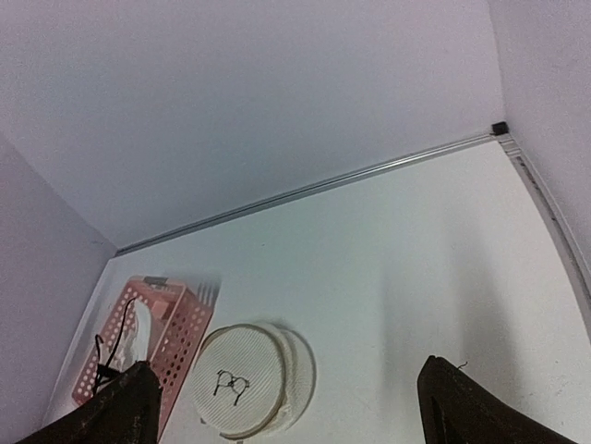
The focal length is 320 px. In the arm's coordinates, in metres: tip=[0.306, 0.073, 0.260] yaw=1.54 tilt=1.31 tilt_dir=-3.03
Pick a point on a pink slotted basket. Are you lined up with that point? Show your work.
Pink slotted basket: pixel (181, 312)
Spot straight below the gripper: (415, 441)
Gap right in the image ≈ -0.304 m
Gap up in the image ≈ 0.216 m
Image right, in the arm's axes = (cos(yaw), sin(yaw)) = (cos(1.54), sin(1.54)) = (0.031, 1.000)
Image up, in the arm's axes = (-sin(yaw), cos(yaw)) = (-1.000, 0.031)
Move = gap right · image right + gap up · image up = -0.304 · (0.031, 1.000) + 0.216 · (-1.000, 0.031) = (-0.225, -0.297) m
New position = tip + move = (0.306, 0.073) + (-0.225, -0.297) = (0.081, -0.224) m
Distance to move = √((-0.225)² + (-0.297)²) = 0.373 m
Lined up (within 0.02 m)? 0.373 ≥ 0.02, so no
